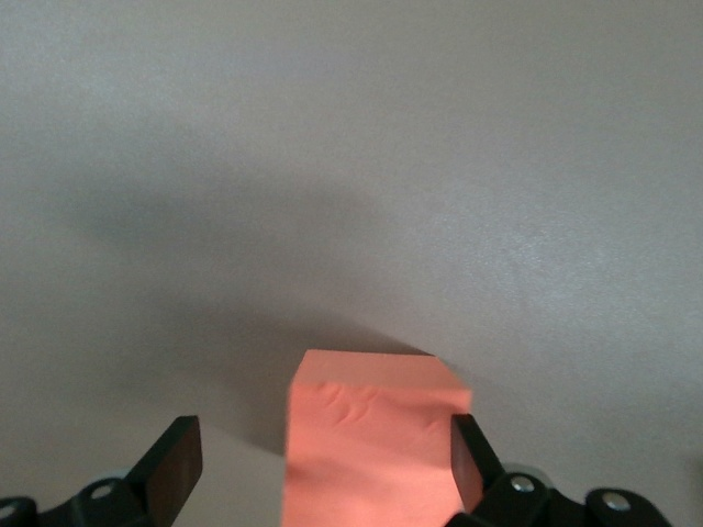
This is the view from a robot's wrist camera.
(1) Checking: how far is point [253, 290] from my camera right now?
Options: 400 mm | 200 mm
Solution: 200 mm
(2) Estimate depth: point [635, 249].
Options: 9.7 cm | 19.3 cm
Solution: 19.3 cm
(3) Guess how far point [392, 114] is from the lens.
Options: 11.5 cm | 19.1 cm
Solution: 19.1 cm
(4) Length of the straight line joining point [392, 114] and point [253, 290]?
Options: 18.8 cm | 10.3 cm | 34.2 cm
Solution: 10.3 cm
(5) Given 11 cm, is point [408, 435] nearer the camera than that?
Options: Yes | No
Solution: No
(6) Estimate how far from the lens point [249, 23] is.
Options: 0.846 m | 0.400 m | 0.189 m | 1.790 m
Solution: 0.189 m
